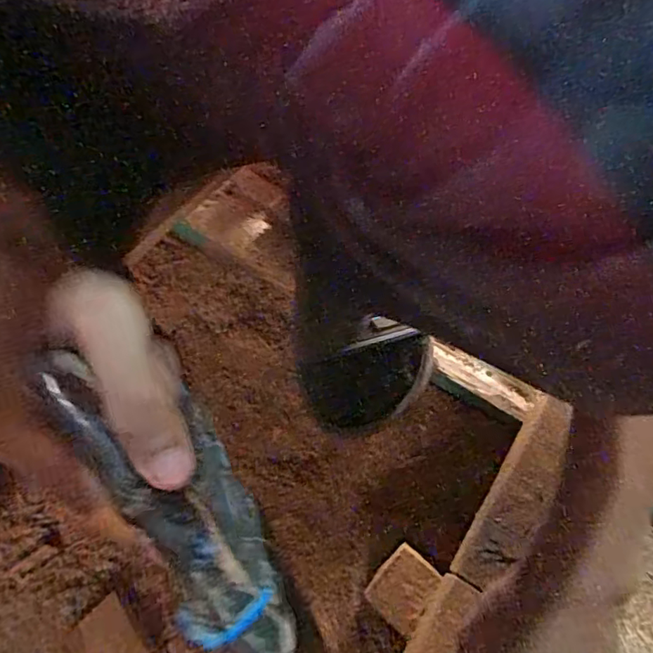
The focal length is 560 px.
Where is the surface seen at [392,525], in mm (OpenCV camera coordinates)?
(58, 166, 465)

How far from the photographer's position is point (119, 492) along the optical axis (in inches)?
7.87

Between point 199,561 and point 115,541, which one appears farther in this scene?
point 115,541

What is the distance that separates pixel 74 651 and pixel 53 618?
29mm

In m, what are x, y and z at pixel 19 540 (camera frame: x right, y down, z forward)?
(-0.235, 0.167, 0.473)

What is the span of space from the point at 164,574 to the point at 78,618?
0.07m

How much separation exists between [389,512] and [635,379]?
247 mm

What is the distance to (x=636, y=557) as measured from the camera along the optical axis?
0.43 m

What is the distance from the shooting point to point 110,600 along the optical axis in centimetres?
46.4

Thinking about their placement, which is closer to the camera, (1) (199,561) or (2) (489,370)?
(1) (199,561)

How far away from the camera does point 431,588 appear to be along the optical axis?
0.40m

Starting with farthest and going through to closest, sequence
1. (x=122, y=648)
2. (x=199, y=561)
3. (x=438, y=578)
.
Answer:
1. (x=122, y=648)
2. (x=438, y=578)
3. (x=199, y=561)

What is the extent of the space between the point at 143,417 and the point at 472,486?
330 mm

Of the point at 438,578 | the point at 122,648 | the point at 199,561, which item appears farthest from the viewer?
the point at 122,648

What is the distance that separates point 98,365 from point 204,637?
103 mm

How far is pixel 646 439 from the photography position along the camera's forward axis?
0.46 m

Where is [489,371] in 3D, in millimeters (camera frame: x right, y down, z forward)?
(140, 39, 459)

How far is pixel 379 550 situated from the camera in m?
0.46

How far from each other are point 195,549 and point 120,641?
31.2cm

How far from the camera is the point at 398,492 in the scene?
47.2cm

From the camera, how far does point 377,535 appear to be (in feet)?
1.53

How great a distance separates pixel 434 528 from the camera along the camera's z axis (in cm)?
45.4
